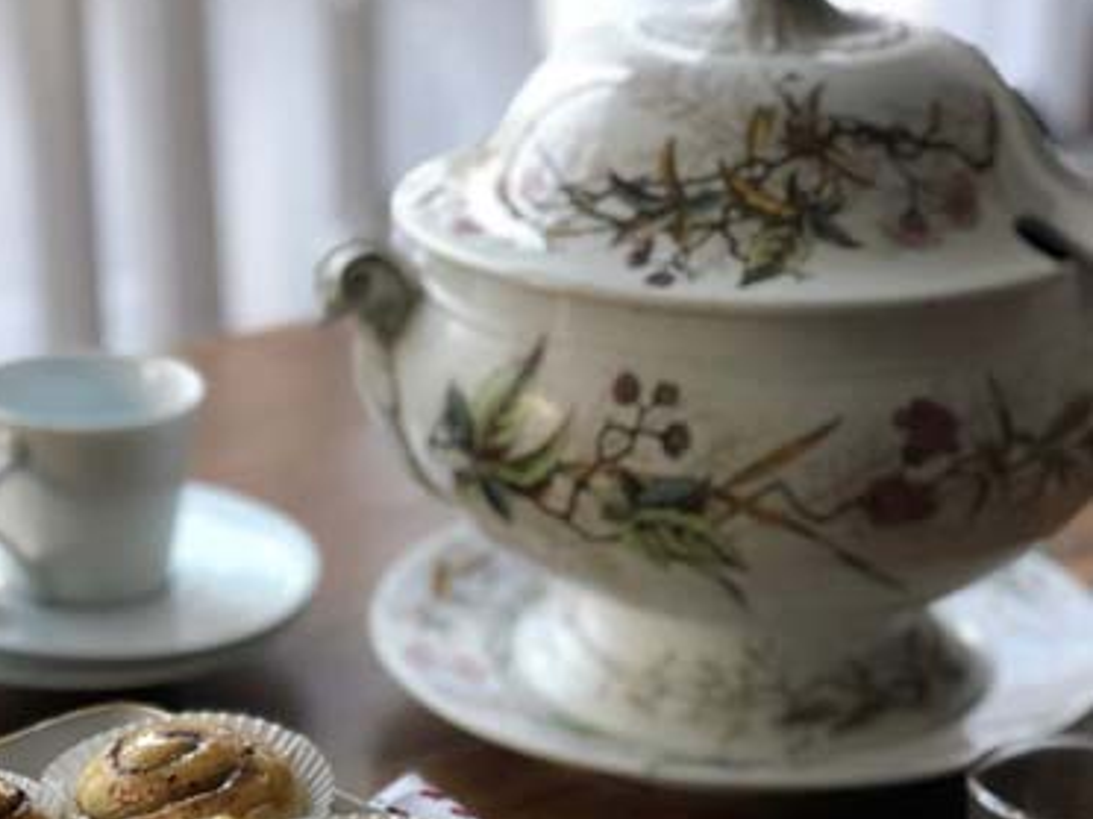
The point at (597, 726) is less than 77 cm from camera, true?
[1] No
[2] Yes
[1]
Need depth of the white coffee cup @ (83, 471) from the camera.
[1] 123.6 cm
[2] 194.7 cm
[1]
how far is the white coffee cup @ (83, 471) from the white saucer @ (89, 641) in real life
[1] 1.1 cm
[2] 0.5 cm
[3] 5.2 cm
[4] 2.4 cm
[3]
